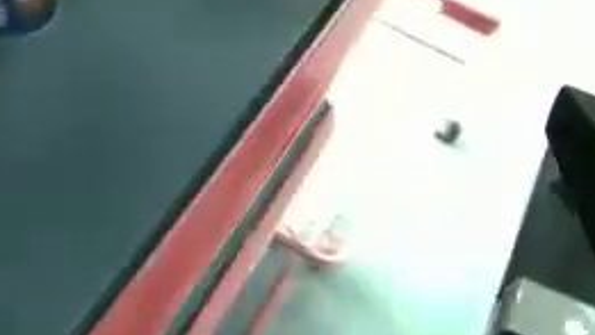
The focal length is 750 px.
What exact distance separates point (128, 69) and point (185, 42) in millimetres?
43

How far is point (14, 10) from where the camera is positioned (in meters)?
0.42

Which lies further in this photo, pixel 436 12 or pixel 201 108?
pixel 436 12

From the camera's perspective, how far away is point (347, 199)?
1607mm

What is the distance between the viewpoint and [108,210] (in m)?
0.38

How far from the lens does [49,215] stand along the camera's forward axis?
370mm

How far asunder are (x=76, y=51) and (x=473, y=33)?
606 millimetres

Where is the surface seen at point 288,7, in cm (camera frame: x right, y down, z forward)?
(-0.7, -10.6, 50.0)

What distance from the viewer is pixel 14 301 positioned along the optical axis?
1.111 feet

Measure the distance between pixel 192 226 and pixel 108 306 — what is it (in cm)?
6.6

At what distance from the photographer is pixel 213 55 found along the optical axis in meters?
0.46

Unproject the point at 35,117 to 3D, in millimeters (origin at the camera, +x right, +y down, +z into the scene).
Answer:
(-147, -28, 404)

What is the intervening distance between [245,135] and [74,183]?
102 millimetres

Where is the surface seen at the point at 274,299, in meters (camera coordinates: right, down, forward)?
(-0.045, 0.236, 1.351)

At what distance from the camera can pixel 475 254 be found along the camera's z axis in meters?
1.62

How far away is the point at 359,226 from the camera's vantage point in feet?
5.18

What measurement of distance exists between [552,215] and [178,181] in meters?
0.35

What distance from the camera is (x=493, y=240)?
1.66 meters
